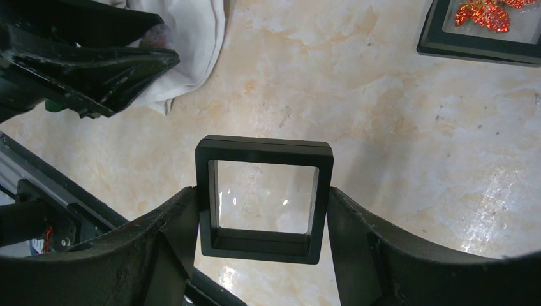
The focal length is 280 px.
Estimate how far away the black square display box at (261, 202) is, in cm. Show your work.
Physical span ≈ 6.8 cm
Opposite edges: (258, 259), (265, 138)
Apparent span = √((265 − 258)² + (259 − 138)²) = 121 px
Distance = focal length × physical span ÷ apparent span = 280 × 6.8 ÷ 121 = 15.7 cm
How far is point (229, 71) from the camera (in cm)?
27.2
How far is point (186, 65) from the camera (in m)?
0.29
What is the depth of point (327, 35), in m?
0.22
